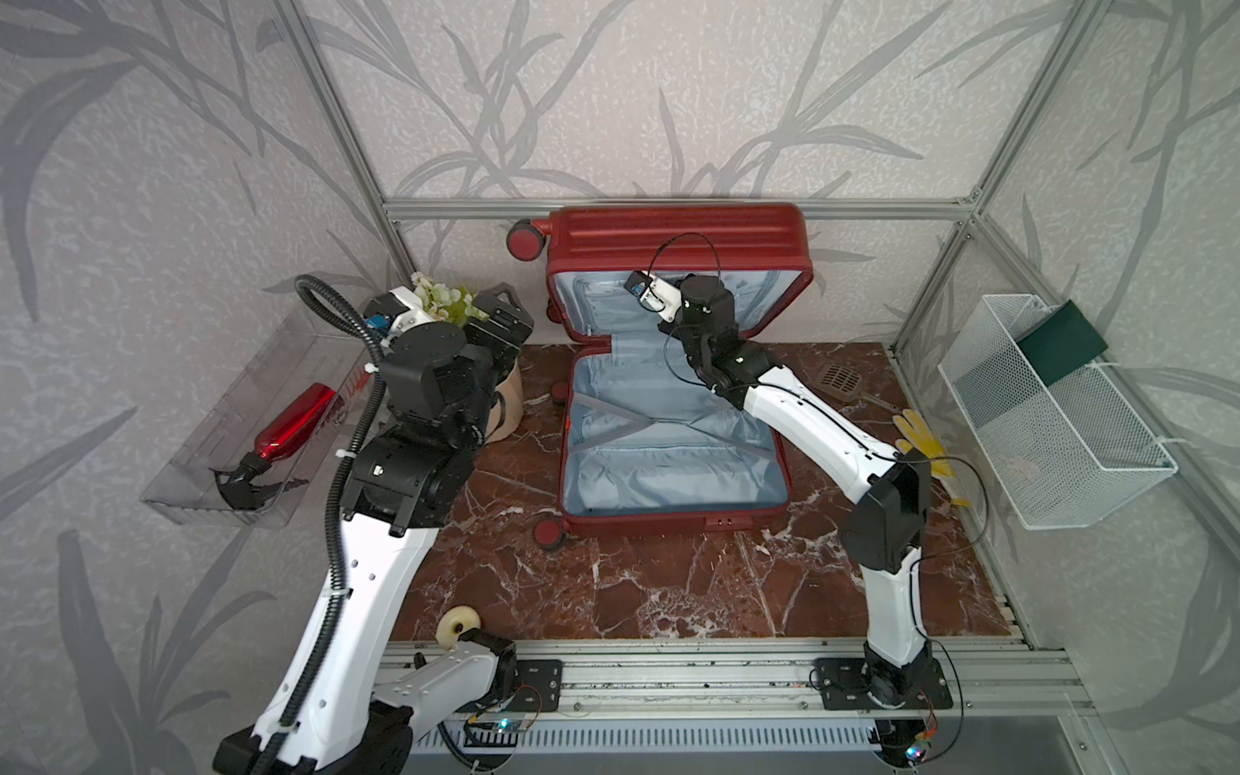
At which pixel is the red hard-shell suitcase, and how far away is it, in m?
(645, 431), 0.953 m
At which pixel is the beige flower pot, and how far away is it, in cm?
(506, 407), 54.1 cm
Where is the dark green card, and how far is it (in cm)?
(1058, 345), 74.4 cm
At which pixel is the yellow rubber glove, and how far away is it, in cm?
(919, 438), 105.4 cm
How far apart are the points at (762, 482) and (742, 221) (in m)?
0.491
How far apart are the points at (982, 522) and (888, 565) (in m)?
0.620
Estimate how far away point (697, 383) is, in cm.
63.0
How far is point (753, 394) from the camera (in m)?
0.586
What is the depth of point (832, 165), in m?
0.921
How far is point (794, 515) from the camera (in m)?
0.944
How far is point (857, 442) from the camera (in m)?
0.532
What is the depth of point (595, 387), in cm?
113.7
